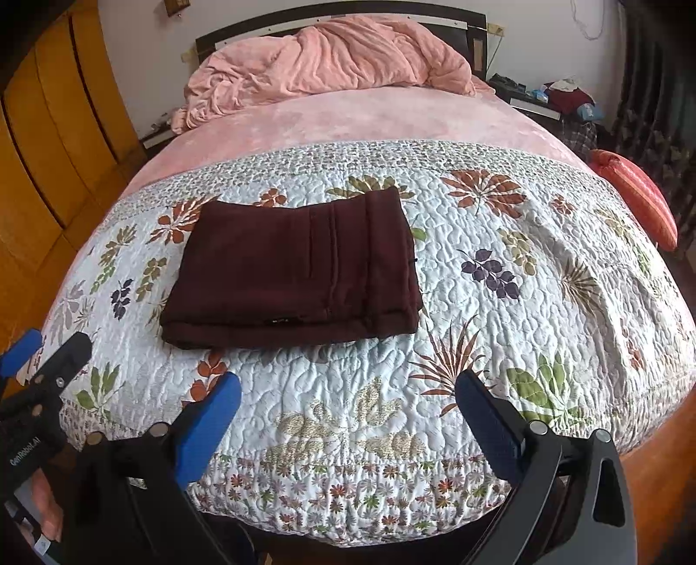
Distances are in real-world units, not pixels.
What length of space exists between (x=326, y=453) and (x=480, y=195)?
0.46 metres

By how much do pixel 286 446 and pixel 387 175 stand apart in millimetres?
456

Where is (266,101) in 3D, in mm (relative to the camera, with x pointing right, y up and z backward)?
(-368, 881, -927)

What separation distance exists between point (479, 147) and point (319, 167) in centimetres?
40.3

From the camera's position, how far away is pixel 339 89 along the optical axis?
0.96 metres

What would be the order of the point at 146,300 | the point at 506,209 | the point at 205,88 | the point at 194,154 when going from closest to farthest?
the point at 146,300 → the point at 506,209 → the point at 194,154 → the point at 205,88

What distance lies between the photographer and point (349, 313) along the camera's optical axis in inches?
9.59

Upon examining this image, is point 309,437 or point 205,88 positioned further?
point 205,88

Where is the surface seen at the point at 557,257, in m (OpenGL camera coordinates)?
(0.323, 0.061, -0.315)

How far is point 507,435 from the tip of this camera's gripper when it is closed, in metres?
0.08

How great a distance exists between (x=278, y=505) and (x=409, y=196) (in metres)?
0.46

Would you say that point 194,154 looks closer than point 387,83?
Yes

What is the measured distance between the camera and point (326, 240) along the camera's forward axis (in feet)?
0.96

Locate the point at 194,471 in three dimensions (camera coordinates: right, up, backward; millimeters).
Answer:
(-52, -59, -64)

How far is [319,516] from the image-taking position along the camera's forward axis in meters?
0.18

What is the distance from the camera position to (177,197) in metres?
0.51

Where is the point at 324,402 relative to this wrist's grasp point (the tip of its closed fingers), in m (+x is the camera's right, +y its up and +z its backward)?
(-0.024, -0.069, -0.120)

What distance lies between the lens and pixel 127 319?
12.83 inches

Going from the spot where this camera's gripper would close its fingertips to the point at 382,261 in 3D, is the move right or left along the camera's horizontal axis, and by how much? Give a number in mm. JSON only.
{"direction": "right", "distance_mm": 34}

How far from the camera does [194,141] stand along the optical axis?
80.1cm

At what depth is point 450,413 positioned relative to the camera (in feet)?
0.75

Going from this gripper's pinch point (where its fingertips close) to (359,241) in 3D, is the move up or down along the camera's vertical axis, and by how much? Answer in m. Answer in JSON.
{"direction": "up", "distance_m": 0.097}

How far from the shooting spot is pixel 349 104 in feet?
2.63

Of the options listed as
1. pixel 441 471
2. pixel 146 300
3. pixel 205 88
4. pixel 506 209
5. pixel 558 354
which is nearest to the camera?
pixel 441 471

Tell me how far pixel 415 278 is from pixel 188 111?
138.4 cm

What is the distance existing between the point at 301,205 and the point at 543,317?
1.316 feet

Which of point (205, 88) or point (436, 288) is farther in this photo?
point (205, 88)
